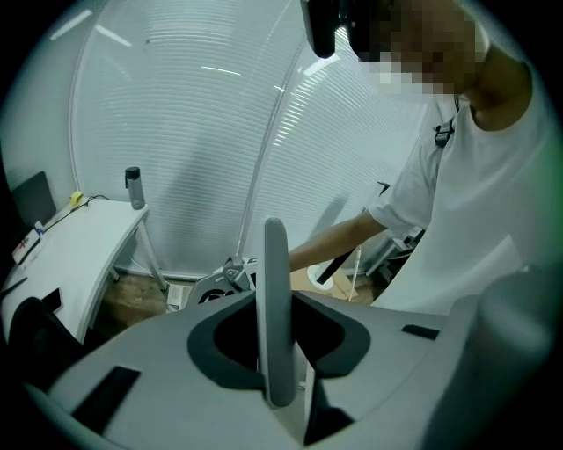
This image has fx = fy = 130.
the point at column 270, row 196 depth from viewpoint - 0.776 metres
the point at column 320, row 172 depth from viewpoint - 0.772 metres
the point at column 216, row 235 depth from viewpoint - 0.828 metres
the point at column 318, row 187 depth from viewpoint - 0.830 metres
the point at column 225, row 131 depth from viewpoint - 0.508 metres
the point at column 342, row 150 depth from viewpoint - 0.716 metres
